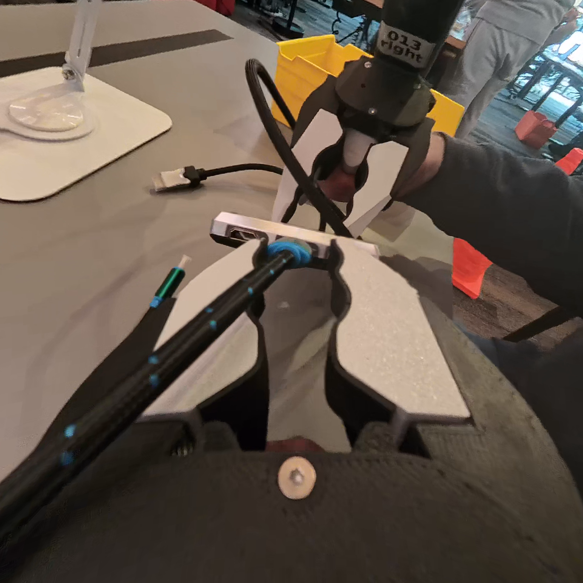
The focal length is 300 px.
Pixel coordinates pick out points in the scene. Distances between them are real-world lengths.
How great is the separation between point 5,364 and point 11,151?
0.707 ft

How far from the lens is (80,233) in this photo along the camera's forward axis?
0.262m

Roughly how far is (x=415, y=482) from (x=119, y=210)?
1.045 feet

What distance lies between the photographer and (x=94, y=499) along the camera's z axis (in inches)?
2.12

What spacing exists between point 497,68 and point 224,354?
2277 millimetres

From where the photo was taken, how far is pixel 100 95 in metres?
0.372

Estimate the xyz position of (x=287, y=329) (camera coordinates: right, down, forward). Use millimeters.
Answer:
(-3, 31, 272)

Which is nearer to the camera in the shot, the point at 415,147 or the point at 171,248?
the point at 415,147

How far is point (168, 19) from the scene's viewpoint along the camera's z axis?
0.590 meters

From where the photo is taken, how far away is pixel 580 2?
4055mm

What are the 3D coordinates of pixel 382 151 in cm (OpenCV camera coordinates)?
(6.6, -10.2, 20.9)

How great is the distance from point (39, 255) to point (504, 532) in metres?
0.306

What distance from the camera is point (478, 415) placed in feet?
0.207

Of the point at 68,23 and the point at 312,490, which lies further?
the point at 68,23

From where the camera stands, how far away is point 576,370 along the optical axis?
9.23 inches

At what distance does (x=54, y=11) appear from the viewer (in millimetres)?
467

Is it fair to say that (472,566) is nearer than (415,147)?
Yes

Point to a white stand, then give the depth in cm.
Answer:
[54, 139], 30.2 cm
